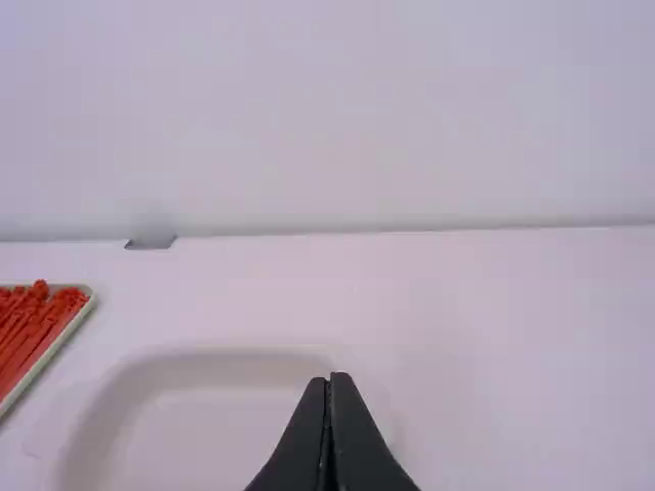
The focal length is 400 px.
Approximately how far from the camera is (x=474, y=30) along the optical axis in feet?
1.58

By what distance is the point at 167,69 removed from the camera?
0.49m

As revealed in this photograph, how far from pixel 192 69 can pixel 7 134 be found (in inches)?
10.45

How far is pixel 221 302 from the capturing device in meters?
0.45

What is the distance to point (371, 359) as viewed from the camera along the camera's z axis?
0.37 meters

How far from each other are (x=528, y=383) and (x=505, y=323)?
0.08 meters

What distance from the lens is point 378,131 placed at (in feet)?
1.75

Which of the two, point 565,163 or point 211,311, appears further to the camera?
point 565,163

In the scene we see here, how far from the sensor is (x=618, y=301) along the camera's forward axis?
43.3cm

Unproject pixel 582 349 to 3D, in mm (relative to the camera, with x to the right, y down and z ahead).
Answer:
(240, 97, 372)

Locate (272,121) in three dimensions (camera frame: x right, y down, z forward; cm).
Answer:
(-7.2, -16.1, 52.5)

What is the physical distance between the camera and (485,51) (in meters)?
0.49

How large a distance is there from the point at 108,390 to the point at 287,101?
1.248 ft

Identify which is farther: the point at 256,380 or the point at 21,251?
the point at 21,251

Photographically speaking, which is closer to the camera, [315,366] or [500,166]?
[315,366]

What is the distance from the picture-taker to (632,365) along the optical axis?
35.4cm

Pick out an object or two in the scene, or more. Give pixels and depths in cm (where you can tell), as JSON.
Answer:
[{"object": "dish", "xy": [203, 361], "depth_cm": 33.0}, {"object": "cable ties", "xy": [30, 317]}]

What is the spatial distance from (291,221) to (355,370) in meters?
0.29
